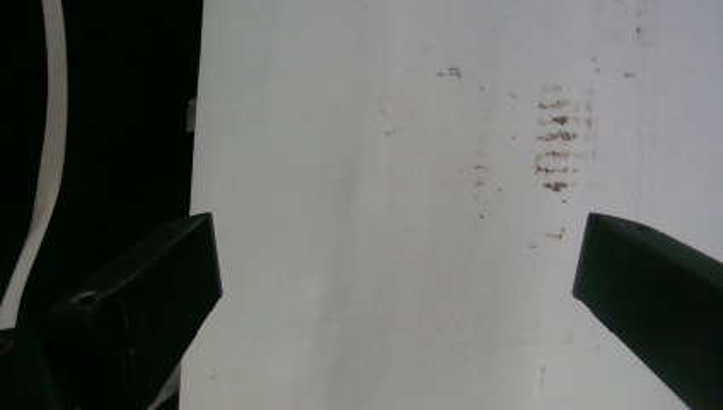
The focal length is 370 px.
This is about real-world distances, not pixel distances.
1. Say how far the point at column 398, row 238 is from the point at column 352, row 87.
around 10.1 centimeters
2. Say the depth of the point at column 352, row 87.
around 23.8 centimeters
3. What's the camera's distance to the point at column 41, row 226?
around 27.3 centimeters
